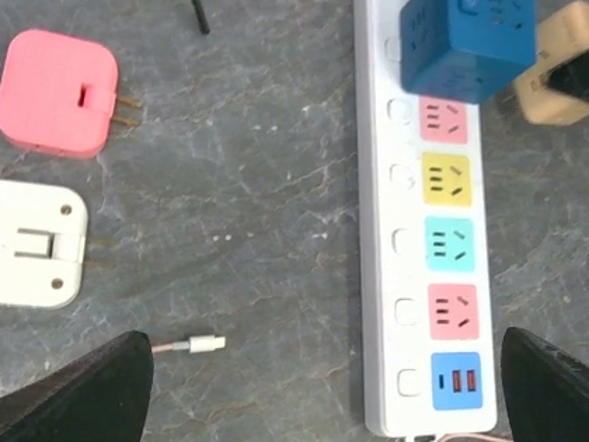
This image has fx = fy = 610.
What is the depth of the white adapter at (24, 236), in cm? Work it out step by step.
Physical size ≈ 6.5 cm
Opposite edges: (17, 305), (30, 182)
Size in pixels = √((30 - 17)² + (305 - 182)²) = 124 px
Depth = focal length · physical size / size in pixels = 610 · 6.5 / 124 = 32.0 cm
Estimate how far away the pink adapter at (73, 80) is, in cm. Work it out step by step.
Physical size ≈ 6.8 cm
Opposite edges: (57, 155), (82, 40)
Size in pixels = √((82 - 57)² + (155 - 40)²) = 118 px
Depth = focal length · physical size / size in pixels = 610 · 6.8 / 118 = 35.2 cm
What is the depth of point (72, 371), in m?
0.116
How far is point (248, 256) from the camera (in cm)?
36.7
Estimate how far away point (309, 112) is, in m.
0.395
